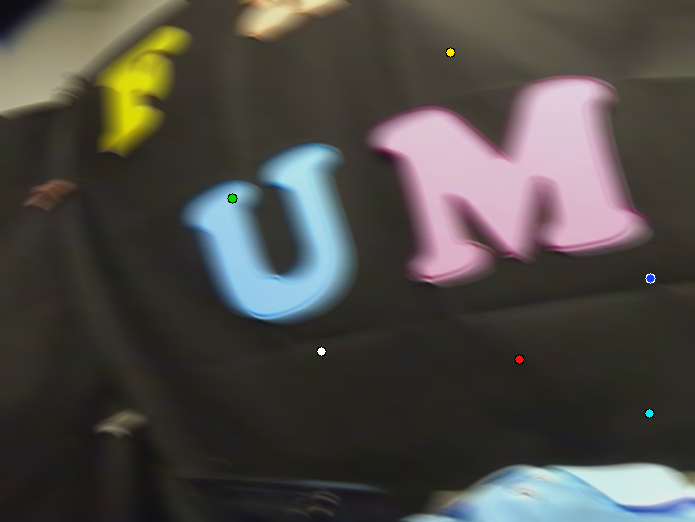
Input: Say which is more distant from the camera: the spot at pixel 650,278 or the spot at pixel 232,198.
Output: Of the two, the spot at pixel 650,278 and the spot at pixel 232,198, the farther is the spot at pixel 232,198.
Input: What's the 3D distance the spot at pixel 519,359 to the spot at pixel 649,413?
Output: The estimated distance from the spot at pixel 649,413 to the spot at pixel 519,359 is 26.2 cm.
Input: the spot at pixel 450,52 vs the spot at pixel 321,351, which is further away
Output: Of the pair the spot at pixel 450,52 and the spot at pixel 321,351, the one farther out is the spot at pixel 321,351.
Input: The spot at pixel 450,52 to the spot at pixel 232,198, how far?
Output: In the real scene, the spot at pixel 450,52 and the spot at pixel 232,198 are separated by 47.5 cm, point to point.
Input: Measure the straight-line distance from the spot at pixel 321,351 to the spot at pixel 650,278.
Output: The straight-line distance between the spot at pixel 321,351 and the spot at pixel 650,278 is 58.5 cm.
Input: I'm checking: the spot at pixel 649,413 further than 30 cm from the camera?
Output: Yes
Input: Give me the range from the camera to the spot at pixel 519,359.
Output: The spot at pixel 519,359 appears at a camera distance of 65.0 cm.
